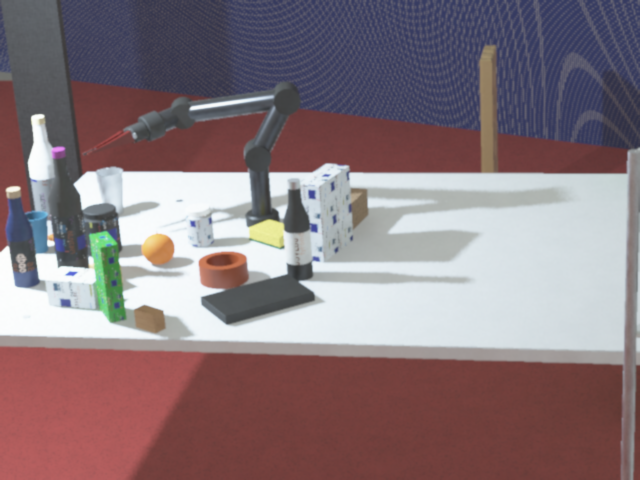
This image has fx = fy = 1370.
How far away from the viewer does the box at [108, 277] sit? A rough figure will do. It's 2.9 metres away.
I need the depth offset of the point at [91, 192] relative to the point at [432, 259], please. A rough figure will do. It's 0.6 metres farther away.
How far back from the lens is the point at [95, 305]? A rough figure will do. The depth is 3.0 metres.
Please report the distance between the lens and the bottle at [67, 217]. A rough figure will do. Roughly 3.2 metres.
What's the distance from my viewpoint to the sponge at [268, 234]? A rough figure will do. It's about 3.3 metres away.
